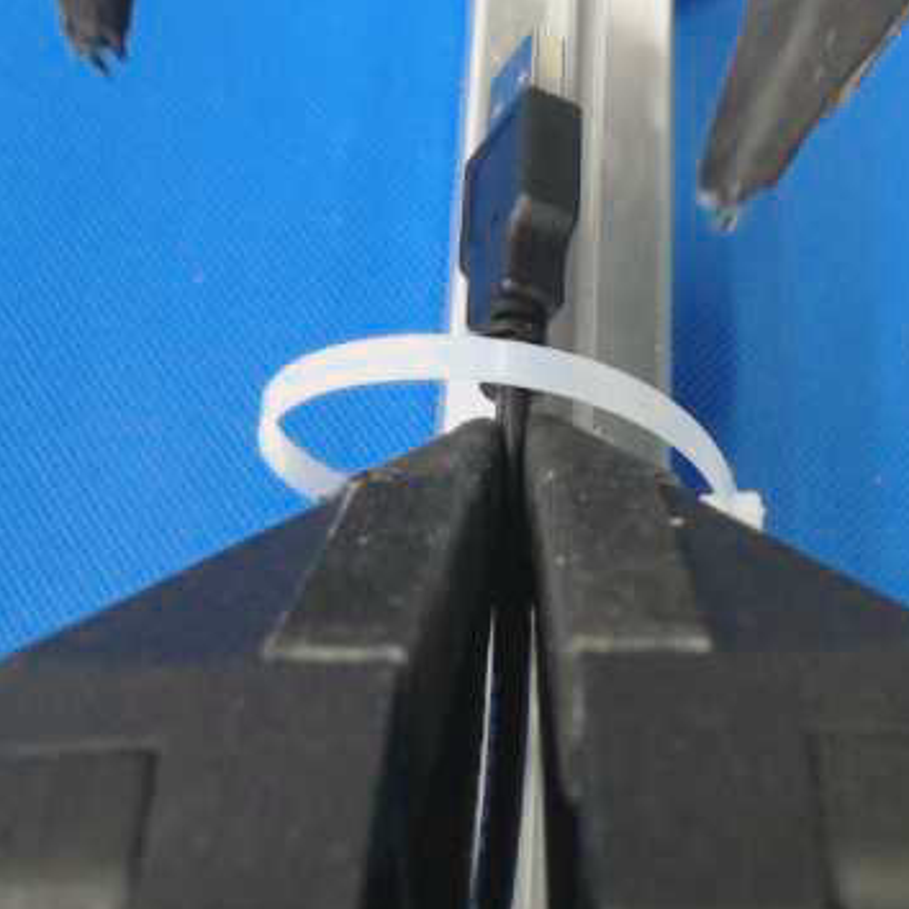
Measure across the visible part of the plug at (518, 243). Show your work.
Real size ≈ 2.3 cm
Edges: (513, 336), (528, 85)
Apparent size = √((528 − 513)² + (336 − 85)²) = 251 px
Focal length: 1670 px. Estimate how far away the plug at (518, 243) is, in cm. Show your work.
Distance = focal length × real size ÷ apparent size = 1670 × 2.3 ÷ 251 = 15.3 cm
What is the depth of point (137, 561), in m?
0.230
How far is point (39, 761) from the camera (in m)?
0.084
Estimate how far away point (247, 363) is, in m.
0.245
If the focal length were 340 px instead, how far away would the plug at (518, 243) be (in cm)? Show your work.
Distance = focal length × real size ÷ apparent size = 340 × 2.3 ÷ 251 = 3.1 cm
